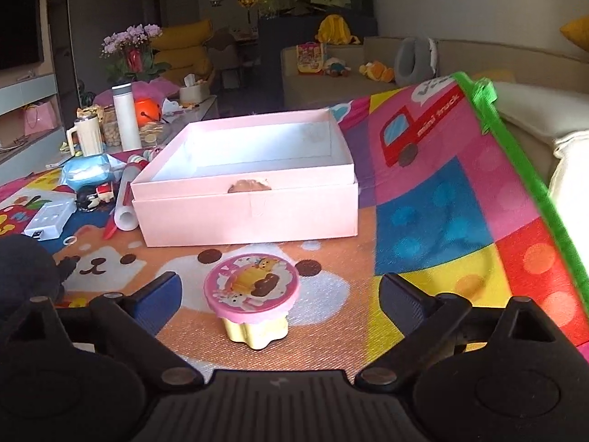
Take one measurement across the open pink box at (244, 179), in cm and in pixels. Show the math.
Physical span: about 19.2 cm
Edge pixels: (131, 188), (354, 171)
Apparent span = sqrt((354 - 131)^2 + (188 - 171)^2) = 224 px
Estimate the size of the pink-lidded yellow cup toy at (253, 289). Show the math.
Physical span: about 6.1 cm
Edge pixels: (234, 254), (280, 338)
Apparent span = sqrt((280 - 234)^2 + (338 - 254)^2) = 96 px
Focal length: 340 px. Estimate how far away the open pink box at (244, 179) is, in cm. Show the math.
Depth = focal length * physical span / apparent span = 340 * 19.2 / 224 = 29.1 cm
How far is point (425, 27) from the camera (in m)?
1.797
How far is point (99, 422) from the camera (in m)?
0.039
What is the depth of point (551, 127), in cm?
18.9
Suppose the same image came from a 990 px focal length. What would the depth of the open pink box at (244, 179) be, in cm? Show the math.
Depth = focal length * physical span / apparent span = 990 * 19.2 / 224 = 84.9 cm
